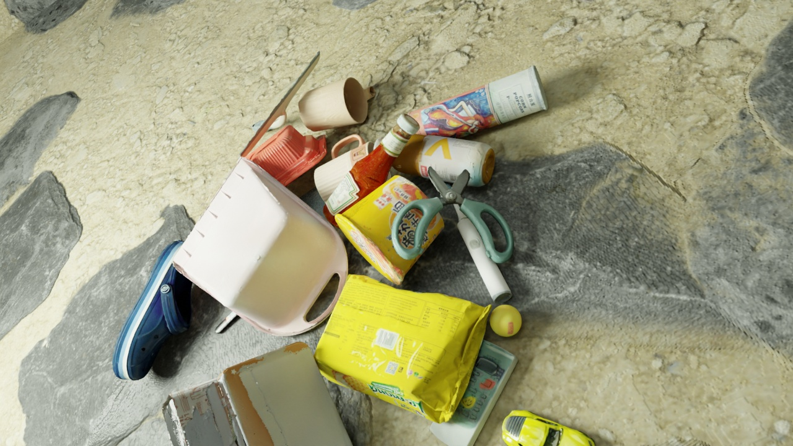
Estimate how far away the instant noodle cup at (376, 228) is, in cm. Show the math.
Opposite edges: (337, 214), (401, 284)
Physical size across the view ≈ 13.8 cm
Apparent size = √((401 − 337)² + (284 − 214)²) = 95 px
Focal length ≈ 570 px
Distance = focal length × physical size ÷ apparent size = 570 × 13.8 ÷ 95 = 82.8 cm
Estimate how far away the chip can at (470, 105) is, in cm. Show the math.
Opposite edges: (417, 133), (542, 86)
Physical size across the view ≈ 21.5 cm
Apparent size = √((542 − 417)² + (133 − 86)²) = 134 px
Distance = focal length × physical size ÷ apparent size = 570 × 21.5 ÷ 134 = 91.5 cm
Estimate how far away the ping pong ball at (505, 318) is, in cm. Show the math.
Opposite edges: (488, 320), (522, 320)
Physical size across the view ≈ 4.2 cm
Apparent size = 522 − 488 = 34 px
Distance = focal length × physical size ÷ apparent size = 570 × 4.2 ÷ 34 = 70.4 cm
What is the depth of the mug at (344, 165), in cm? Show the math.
Opposite edges: (370, 141), (320, 196)
Physical size across the view ≈ 12.6 cm
Apparent size = √((370 − 320)² + (196 − 141)²) = 74 px
Distance = focal length × physical size ÷ apparent size = 570 × 12.6 ÷ 74 = 97.1 cm
